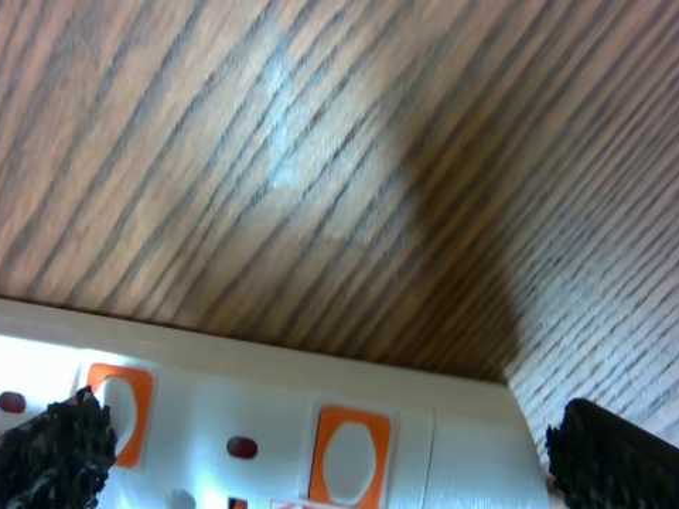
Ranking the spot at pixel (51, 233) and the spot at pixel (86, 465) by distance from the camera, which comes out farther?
the spot at pixel (51, 233)
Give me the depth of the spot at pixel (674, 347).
approx. 11 centimeters
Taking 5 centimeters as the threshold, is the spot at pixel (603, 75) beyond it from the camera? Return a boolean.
true
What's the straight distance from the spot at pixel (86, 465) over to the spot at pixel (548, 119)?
approx. 12 centimeters
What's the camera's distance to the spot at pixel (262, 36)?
approx. 10 centimeters
